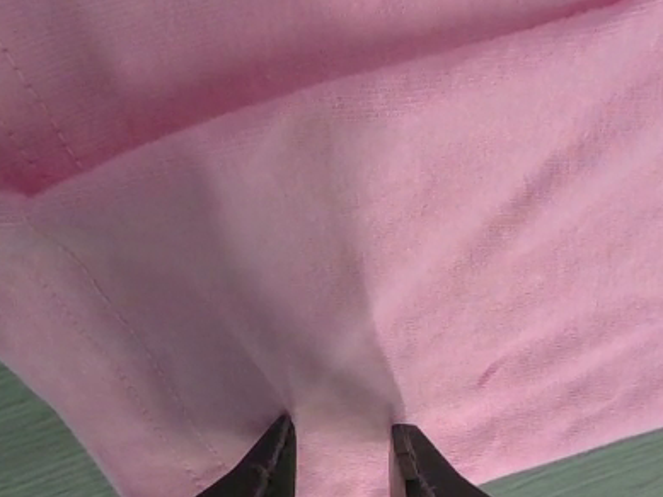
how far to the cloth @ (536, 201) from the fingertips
I estimate 6.4 cm.
